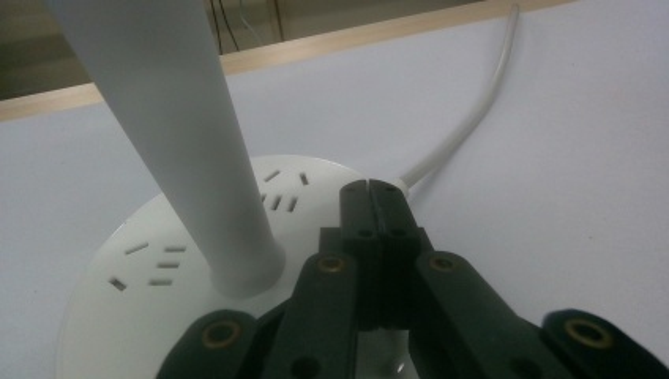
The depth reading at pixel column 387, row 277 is 8cm.
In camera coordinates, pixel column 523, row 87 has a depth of 23cm.
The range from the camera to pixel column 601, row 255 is 14cm.
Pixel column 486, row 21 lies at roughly 31cm from the camera.
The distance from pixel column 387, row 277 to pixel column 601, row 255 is 11cm.
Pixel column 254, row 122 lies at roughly 23cm from the camera.
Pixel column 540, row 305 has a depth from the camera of 12cm.
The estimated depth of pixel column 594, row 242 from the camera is 14cm.
